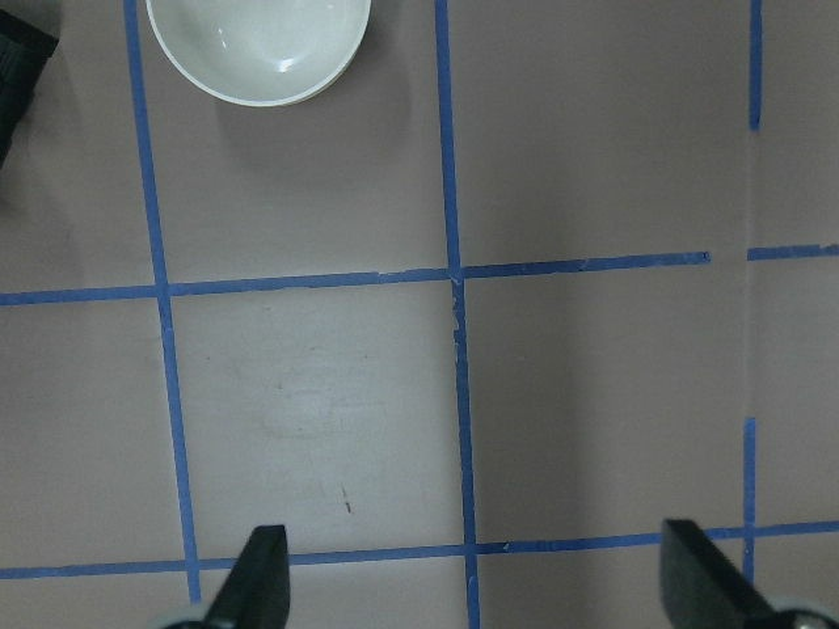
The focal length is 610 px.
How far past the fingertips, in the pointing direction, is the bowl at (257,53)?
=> I'd say 34.0 cm.
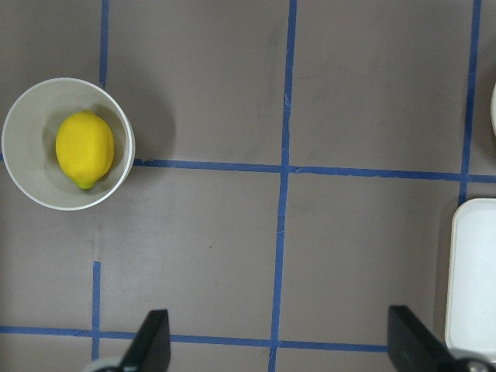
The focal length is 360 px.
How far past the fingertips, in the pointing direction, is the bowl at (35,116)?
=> I'd say 28.9 cm.
